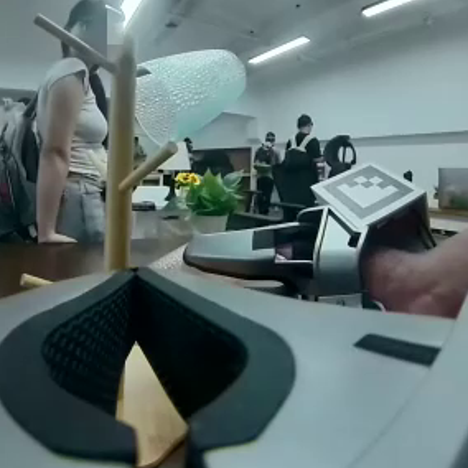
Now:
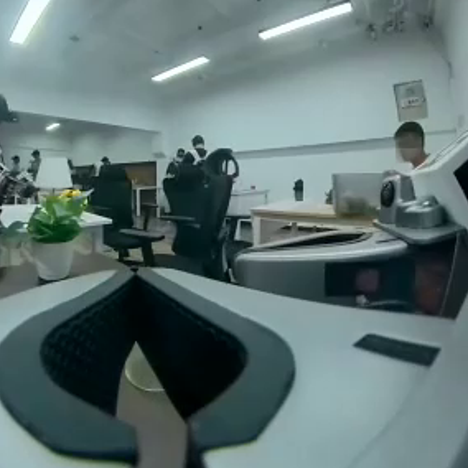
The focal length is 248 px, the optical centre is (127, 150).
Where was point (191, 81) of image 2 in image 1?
[290, 63]
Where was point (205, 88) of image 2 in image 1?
[304, 70]
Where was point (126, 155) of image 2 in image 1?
[219, 141]
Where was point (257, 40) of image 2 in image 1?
[359, 18]
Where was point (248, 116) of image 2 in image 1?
[351, 100]
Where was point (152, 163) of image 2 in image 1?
[246, 150]
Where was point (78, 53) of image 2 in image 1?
[172, 39]
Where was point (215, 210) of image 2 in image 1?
hidden
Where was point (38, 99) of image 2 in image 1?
hidden
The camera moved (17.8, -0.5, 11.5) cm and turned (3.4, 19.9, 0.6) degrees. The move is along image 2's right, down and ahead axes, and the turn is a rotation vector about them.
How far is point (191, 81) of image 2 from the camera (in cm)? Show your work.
Match in image 1: (290, 63)
Lens distortion: too large to triangulate
Depth by eye ≈ 552.3 cm
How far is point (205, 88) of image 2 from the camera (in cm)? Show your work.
Match in image 1: (304, 70)
Lens distortion: too large to triangulate
Depth by eye ≈ 533.1 cm
